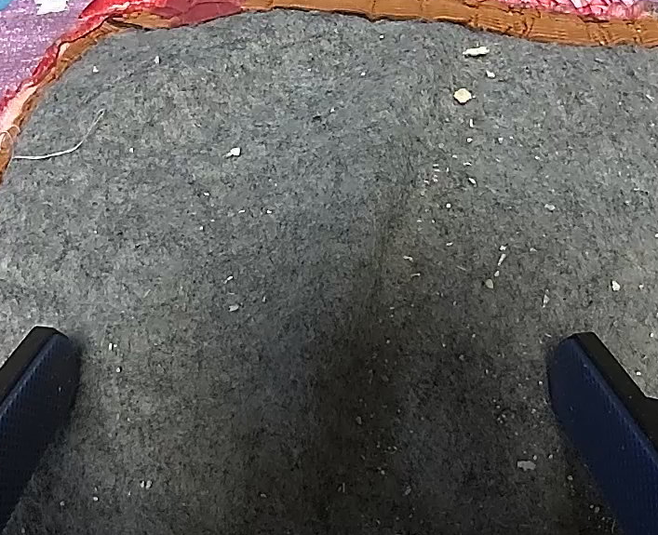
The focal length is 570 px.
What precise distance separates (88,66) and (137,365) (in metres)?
0.09

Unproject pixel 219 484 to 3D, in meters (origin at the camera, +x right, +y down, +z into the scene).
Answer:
(-0.020, 0.042, 0.103)

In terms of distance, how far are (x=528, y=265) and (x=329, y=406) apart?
0.06 meters

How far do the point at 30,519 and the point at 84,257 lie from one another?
61 millimetres

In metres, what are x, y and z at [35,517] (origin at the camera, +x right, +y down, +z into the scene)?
(-0.057, 0.052, 0.097)

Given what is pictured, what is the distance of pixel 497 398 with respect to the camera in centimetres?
11.3

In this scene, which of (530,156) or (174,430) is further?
(530,156)

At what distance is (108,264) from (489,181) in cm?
9.2

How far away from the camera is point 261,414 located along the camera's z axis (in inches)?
4.34

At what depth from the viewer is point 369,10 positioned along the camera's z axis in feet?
0.51

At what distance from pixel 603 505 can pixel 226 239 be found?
0.10 meters

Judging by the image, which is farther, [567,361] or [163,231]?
[163,231]

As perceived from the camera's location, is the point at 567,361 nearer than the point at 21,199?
Yes

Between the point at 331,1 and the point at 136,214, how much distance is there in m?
0.09

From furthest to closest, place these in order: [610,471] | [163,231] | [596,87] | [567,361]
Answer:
[596,87], [163,231], [567,361], [610,471]

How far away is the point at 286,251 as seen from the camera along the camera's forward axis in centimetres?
12.7

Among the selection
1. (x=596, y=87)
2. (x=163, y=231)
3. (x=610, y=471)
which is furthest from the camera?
(x=596, y=87)

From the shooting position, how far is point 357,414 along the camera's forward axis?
11.1cm

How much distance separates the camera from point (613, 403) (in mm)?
86

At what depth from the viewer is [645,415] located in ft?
0.27

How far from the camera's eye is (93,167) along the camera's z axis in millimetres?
134

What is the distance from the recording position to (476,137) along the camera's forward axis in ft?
0.47

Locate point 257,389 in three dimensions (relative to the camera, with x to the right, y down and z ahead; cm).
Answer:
(-1.4, 2.5, 11.3)
